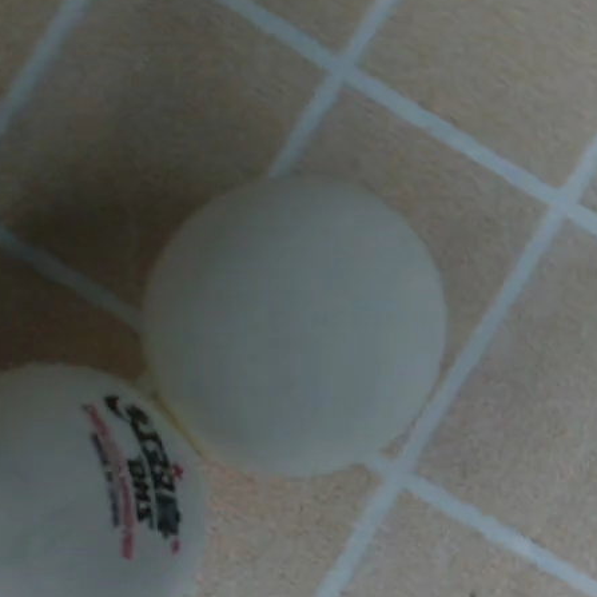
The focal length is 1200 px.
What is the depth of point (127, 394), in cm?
15.4
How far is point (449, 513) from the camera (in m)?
0.182
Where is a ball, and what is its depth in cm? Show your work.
Position in the image: (297, 314)
Endpoints: (147, 358), (443, 296)
Size in the image = sqrt((443 - 147)^2 + (358 - 296)^2) = 302 px
Actual size ≈ 3.8 cm
Depth = focal length * actual size / size in the image = 1200 * 3.8 / 302 = 15.1 cm
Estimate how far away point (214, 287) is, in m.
0.149
